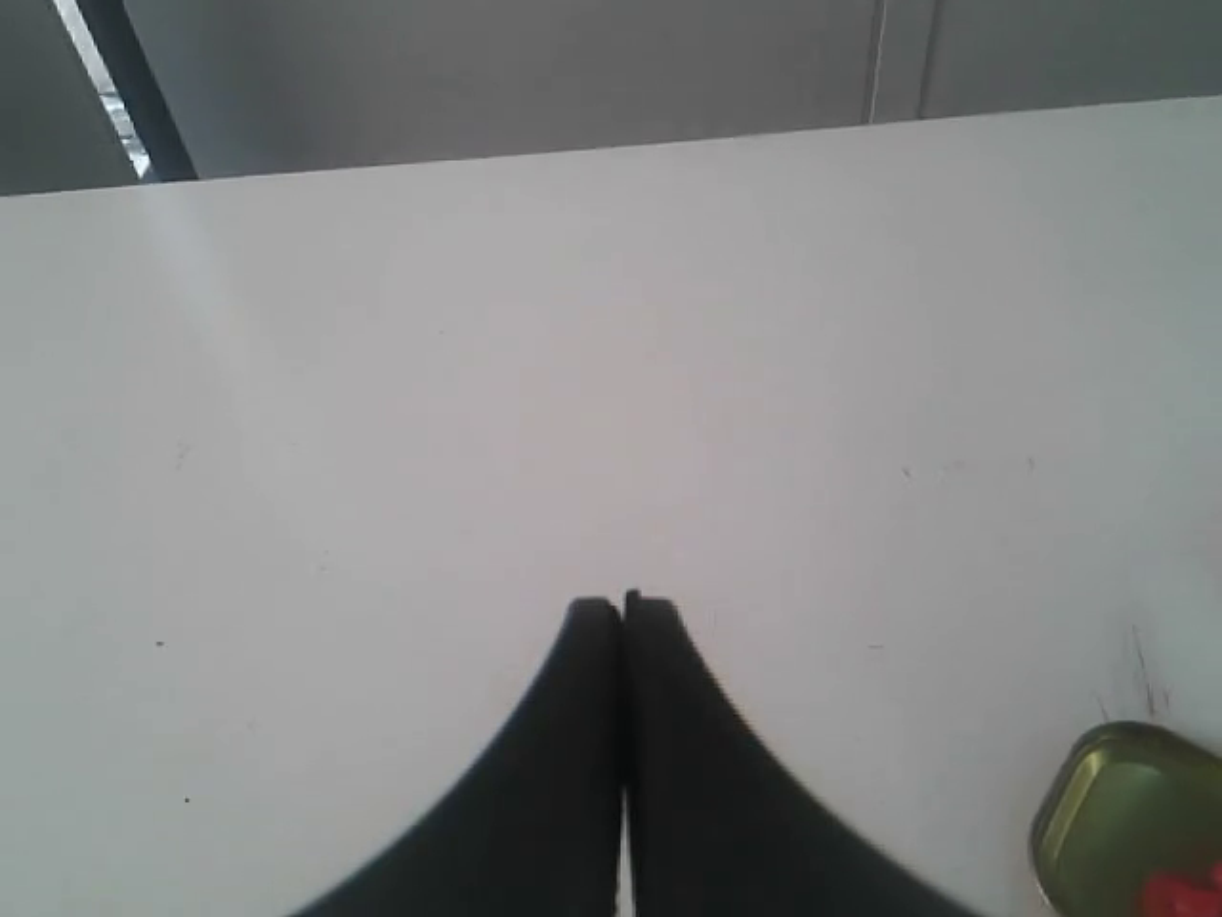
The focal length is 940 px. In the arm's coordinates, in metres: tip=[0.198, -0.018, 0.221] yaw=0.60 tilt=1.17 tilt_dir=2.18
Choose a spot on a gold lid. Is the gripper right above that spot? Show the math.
Gold lid: pixel (1112, 810)
Spot straight below the gripper: below the image
Gap right in the image ≈ 0.158 m
Gap up in the image ≈ 0.074 m
Image right, in the arm's axes = (cos(yaw), sin(yaw)) = (cos(0.60), sin(0.60)) = (0.825, 0.565)
Image up, in the arm's axes = (-sin(yaw), cos(yaw)) = (-0.565, 0.825)
Move = gap right × image right + gap up × image up = 0.158 × (0.825, 0.565) + 0.074 × (-0.565, 0.825) = (0.089, 0.150) m
Target = tip + move = (0.198, -0.018) + (0.089, 0.150) = (0.287, 0.132) m
Distance to move = √(0.089² + 0.150²) = 0.174 m
Lined up (within 0.02 m)? 0.174 ≥ 0.02, so no
